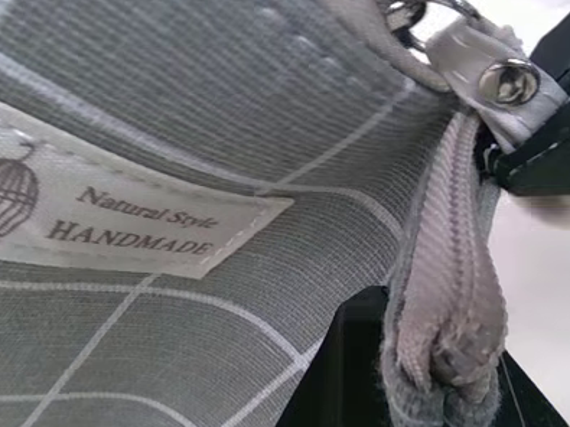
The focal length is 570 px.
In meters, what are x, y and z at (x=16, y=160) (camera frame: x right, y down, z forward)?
(-0.036, -0.007, 0.082)

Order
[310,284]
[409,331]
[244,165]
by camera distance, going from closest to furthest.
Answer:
[409,331], [244,165], [310,284]

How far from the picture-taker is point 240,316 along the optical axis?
12.2 centimetres

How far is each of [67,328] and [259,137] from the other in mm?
68

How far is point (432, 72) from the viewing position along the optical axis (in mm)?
78

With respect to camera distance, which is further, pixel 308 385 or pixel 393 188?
pixel 393 188

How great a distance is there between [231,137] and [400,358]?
1.58 inches

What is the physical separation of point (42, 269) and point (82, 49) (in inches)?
1.84

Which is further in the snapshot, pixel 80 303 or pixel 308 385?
pixel 80 303

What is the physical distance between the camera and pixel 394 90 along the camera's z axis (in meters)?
0.08

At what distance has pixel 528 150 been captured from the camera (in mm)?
78

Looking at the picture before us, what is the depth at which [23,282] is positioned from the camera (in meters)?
0.11

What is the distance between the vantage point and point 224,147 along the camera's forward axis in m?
0.08

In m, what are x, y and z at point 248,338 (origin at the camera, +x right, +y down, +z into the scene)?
(-0.008, 0.027, 0.123)

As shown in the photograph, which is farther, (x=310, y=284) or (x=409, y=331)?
(x=310, y=284)

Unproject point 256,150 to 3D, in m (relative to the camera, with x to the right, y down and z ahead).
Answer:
(-0.004, -0.009, 0.085)

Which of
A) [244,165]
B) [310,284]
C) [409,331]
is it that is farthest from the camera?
[310,284]

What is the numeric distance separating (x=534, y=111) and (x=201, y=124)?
0.153 ft

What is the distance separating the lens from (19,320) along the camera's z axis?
0.12 meters

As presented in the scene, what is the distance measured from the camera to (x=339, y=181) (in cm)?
9.7

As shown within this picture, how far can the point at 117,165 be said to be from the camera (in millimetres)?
84

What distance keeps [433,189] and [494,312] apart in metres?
0.02

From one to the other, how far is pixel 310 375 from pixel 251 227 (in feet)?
0.15
